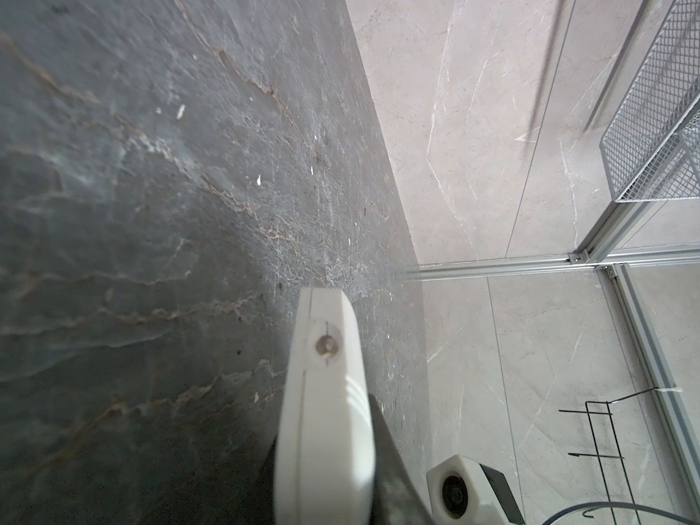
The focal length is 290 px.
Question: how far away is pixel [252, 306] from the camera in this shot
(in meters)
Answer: 0.110 m

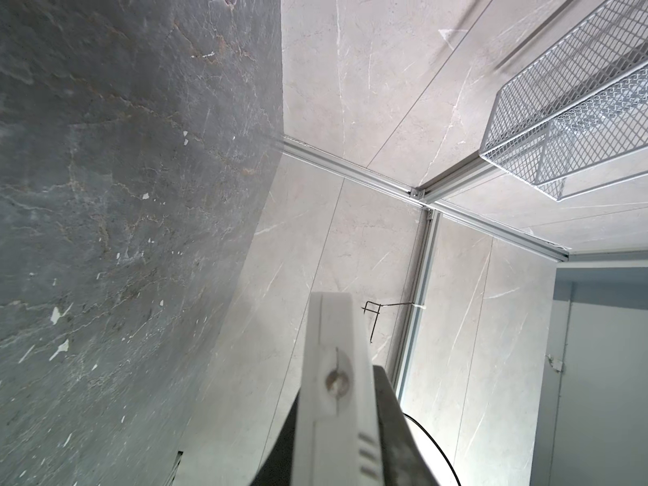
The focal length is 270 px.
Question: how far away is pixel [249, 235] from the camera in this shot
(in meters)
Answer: 0.614 m

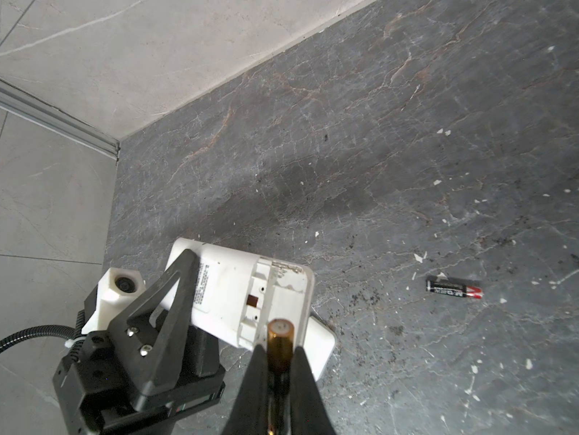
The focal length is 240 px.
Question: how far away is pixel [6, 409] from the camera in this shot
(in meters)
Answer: 0.403 m

